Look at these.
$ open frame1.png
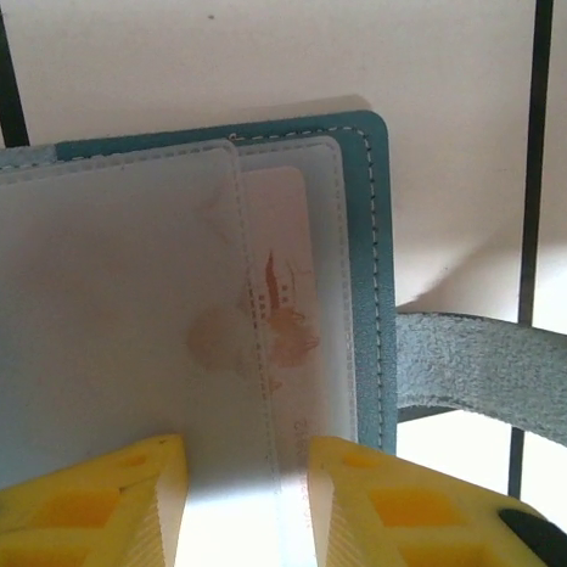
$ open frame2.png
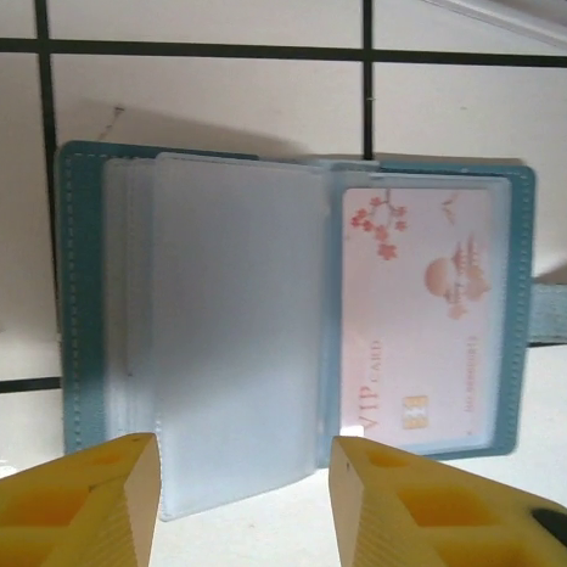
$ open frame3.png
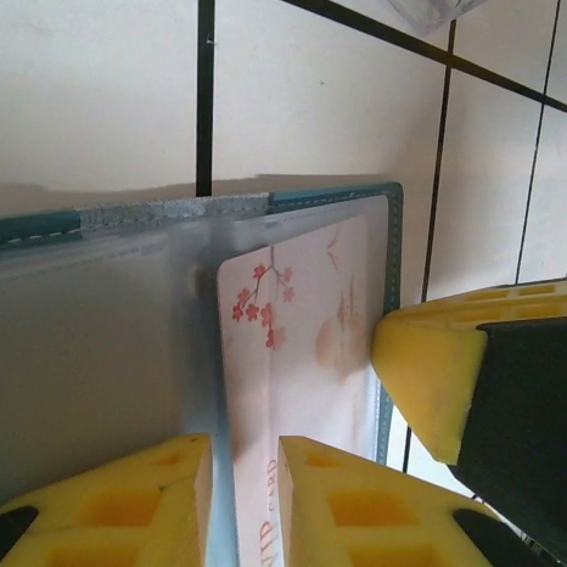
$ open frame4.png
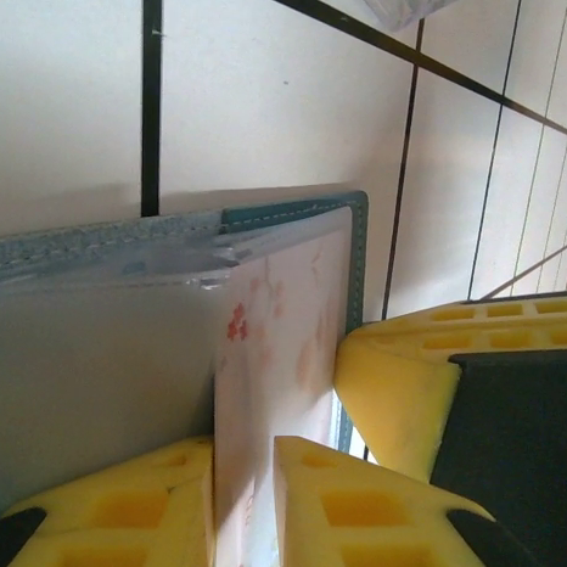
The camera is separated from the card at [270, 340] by 10.1 centimeters.
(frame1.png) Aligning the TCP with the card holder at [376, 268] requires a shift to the right.
